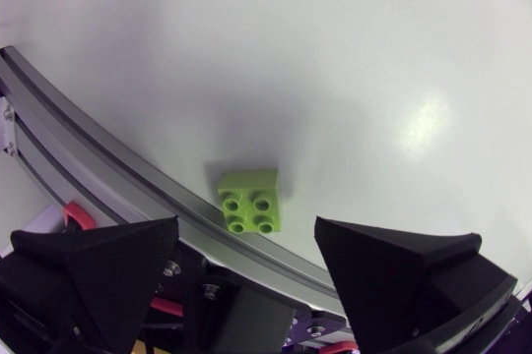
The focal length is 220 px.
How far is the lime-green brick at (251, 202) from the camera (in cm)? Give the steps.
Real size ≈ 3.0 cm
Edge pixels: (220, 205), (278, 200)
Size in pixels = sqrt((278 - 220)^2 + (205 - 200)^2) = 58 px
Distance = focal length * real size / size in pixels = 220 * 3.0 / 58 = 11.4 cm
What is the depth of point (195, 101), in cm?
11.6
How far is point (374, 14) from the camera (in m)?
0.08
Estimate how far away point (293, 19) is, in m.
0.09
